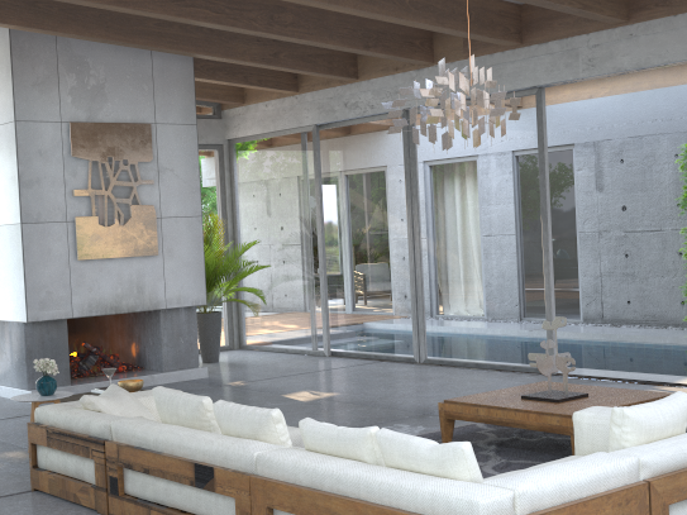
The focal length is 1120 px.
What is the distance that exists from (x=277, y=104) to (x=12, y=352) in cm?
461

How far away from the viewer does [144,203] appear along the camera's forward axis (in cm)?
1137

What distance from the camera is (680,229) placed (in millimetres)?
14422

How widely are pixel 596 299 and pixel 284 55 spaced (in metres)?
6.11

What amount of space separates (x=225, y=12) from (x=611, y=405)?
16.7 ft

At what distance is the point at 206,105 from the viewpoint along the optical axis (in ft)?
47.2

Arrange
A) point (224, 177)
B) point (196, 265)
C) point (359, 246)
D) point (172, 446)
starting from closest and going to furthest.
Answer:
point (172, 446) < point (196, 265) < point (359, 246) < point (224, 177)

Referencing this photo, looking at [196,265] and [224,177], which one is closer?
[196,265]

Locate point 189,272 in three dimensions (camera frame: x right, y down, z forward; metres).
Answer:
(-1.62, 0.16, 11.70)

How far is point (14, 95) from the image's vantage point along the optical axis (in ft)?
34.4

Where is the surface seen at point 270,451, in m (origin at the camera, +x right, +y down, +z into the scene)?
(-0.33, 0.86, 4.99)

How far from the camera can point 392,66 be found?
1202 centimetres

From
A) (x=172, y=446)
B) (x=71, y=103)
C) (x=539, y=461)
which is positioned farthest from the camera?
(x=71, y=103)

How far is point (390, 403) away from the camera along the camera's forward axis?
9.55 meters

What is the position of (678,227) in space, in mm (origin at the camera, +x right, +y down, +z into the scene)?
(4235, -383, 14434)

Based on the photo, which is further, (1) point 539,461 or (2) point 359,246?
(2) point 359,246

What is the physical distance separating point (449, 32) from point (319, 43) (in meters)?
1.27

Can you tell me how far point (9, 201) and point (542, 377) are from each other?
210 inches

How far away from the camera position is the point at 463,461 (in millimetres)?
4278

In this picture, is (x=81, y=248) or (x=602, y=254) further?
(x=602, y=254)

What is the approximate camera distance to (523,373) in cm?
1105

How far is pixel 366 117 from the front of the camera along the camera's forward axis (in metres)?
12.5

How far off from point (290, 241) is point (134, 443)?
7.95 metres
